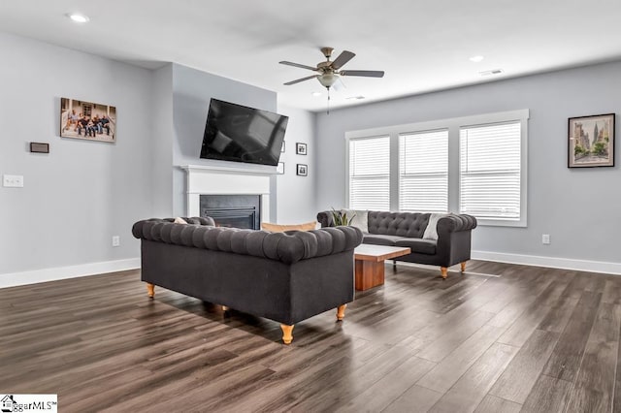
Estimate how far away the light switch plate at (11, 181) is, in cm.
424.6
